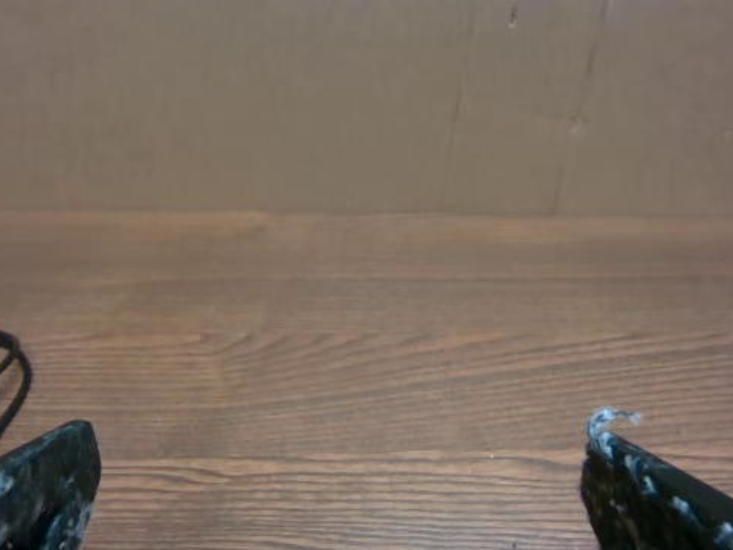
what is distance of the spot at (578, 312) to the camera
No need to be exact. Roughly 0.45 meters
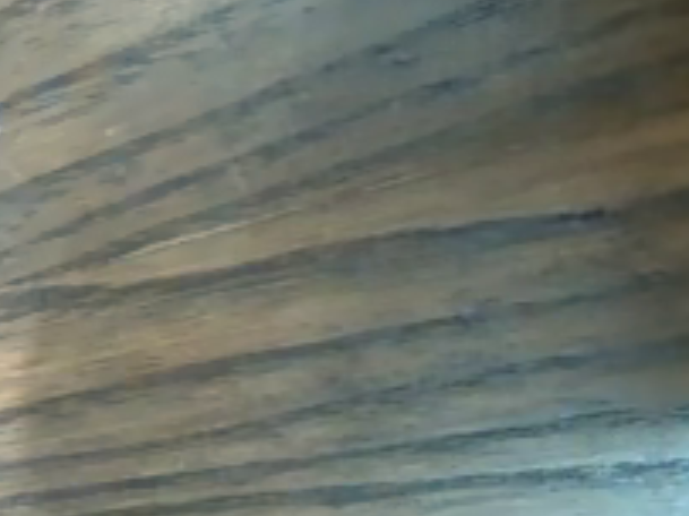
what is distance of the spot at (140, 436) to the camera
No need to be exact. Roughly 0.12 meters
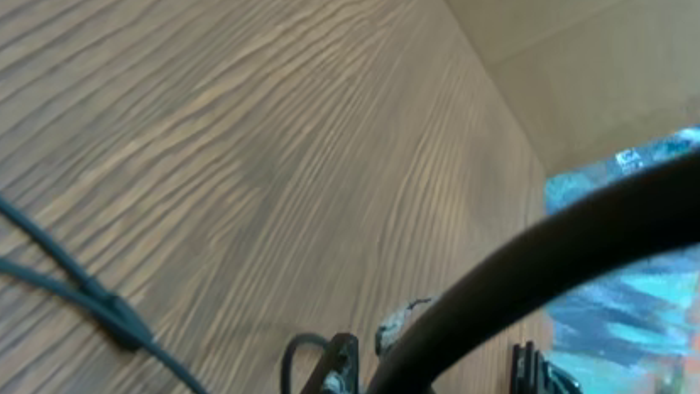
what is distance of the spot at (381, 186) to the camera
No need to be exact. Roughly 0.44 meters
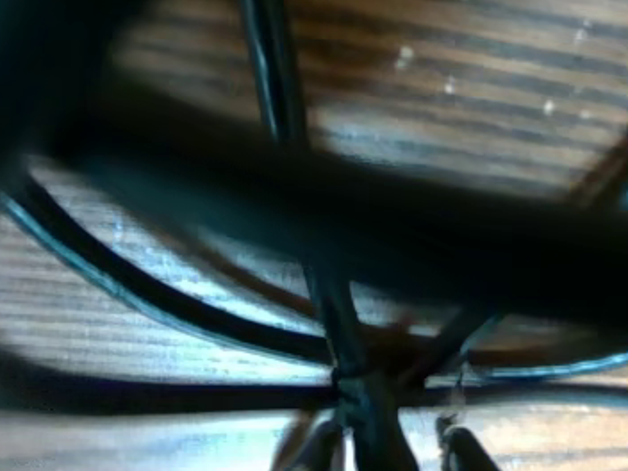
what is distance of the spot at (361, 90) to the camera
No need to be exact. Roughly 0.07 meters
